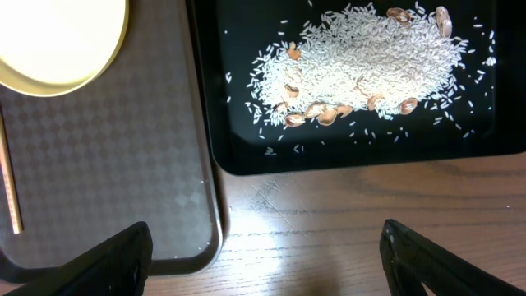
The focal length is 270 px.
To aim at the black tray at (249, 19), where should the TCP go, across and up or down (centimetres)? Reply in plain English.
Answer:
Go 1.2 centimetres left and 7.6 centimetres up.
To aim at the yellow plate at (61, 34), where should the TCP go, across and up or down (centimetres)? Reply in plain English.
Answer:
Go 21.2 centimetres left and 6.4 centimetres up.
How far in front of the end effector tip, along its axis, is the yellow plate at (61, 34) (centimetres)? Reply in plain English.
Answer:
Close to 22.9 centimetres.
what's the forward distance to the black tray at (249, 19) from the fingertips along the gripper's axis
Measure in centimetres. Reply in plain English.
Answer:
Something like 21.4 centimetres.
